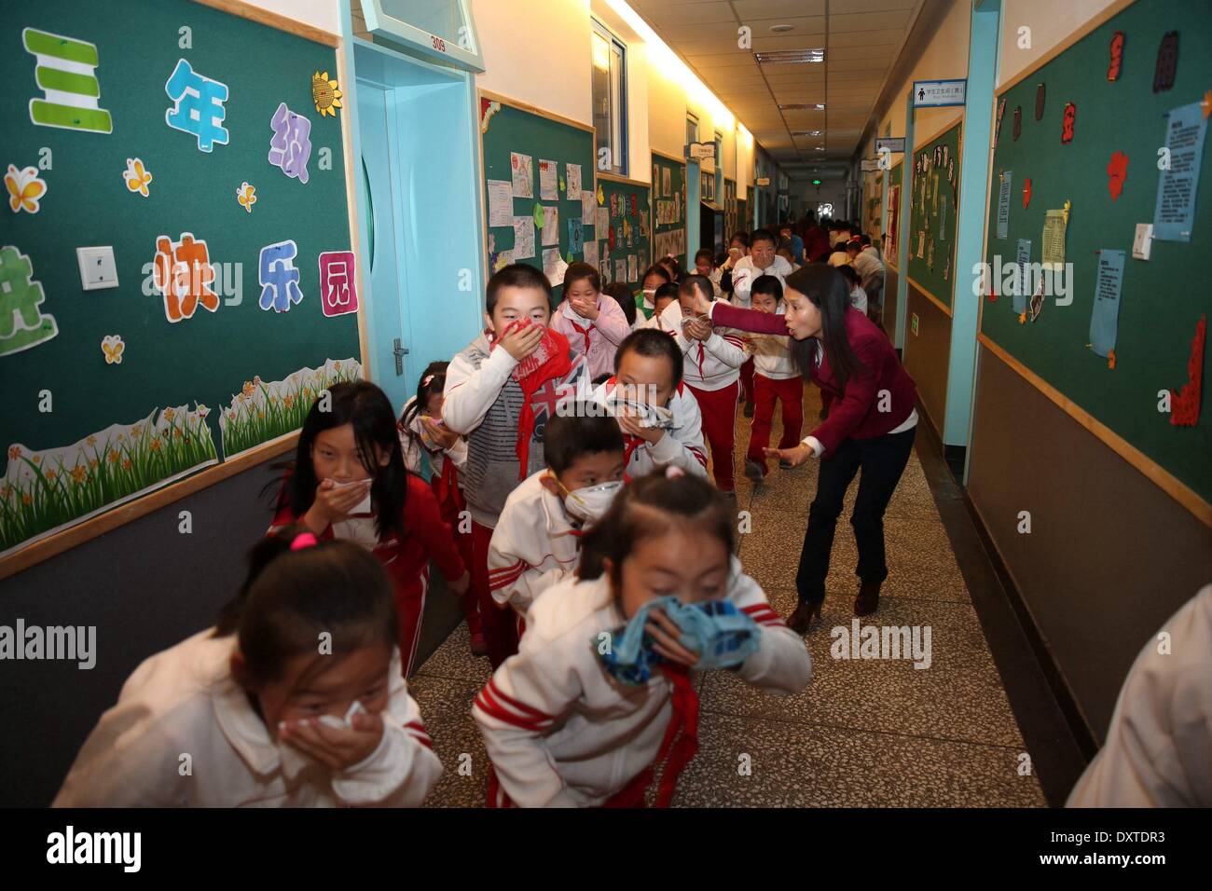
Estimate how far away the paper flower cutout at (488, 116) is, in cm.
455.5
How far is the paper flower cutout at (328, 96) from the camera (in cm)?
308.4
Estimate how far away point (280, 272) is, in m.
2.832
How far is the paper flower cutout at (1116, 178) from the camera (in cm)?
255.9
